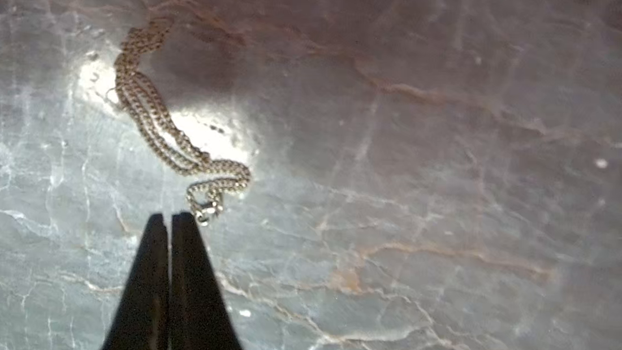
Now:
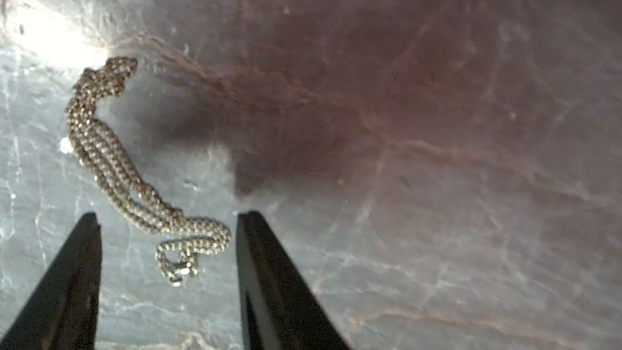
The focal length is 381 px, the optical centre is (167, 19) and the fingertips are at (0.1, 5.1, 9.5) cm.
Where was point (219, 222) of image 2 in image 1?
[240, 163]
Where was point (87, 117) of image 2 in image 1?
[131, 70]
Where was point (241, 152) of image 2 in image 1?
[258, 99]
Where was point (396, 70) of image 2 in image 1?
[383, 23]
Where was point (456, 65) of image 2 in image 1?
[430, 18]
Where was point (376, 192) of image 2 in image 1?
[371, 131]
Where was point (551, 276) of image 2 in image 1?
[522, 205]
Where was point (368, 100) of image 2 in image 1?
[362, 49]
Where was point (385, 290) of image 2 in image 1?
[384, 224]
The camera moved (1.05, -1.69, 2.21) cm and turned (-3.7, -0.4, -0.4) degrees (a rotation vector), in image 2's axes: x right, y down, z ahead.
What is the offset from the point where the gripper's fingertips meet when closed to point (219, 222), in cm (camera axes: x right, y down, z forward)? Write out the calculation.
Same point in image 1: (240, 163)
Lens distortion: small
Corrected for the turn = (240, 163) rotated by (3.7, 0.4, 0.4) degrees = (240, 136)
Shift in y = 136 - 222 = -86 px
Pixels from centre = 136 - 19 = 117 px
Depth = (focal length * move down - pixels from centre * move ahead) / shift = (381 * (-1.69) - 117 * 2.21) / (-86) = (-643.89 - 258.57) / (-86) = -902.46 / (-86) = 10.5 cm
Right of the camera: about 1.4 cm
Down from the camera: about 5.2 cm
Offset = (right, down, depth) - fingertips = (1.4, 5.2, 10.5) - (0.1, 5.1, 9.5) = (1.3, 0.1, 1.0) cm
Between the fingers? maybe
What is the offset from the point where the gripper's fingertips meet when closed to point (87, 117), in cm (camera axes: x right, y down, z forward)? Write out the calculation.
Same point in image 1: (131, 70)
Lens distortion: small
Corrected for the turn = (131, 70) rotated by (3.7, 0.4, 0.4) degrees = (134, 45)
Shift in y = 45 - 117 = -72 px
Pixels from centre = 45 - 19 = 26 px
Depth = (focal length * move down - pixels from centre * move ahead) / shift = (381 * (-1.69) - 26 * 2.21) / (-72) = (-643.89 - 57.46) / (-72) = -701.35 / (-72) = 9.7 cm
Right of the camera: about -2.1 cm
Down from the camera: about 2.3 cm
Offset = (right, down, depth) - fingertips = (-2.1, 2.3, 9.7) - (0.1, 5.1, 9.5) = (-2.2, -2.8, 0.2) cm
Between the fingers? no
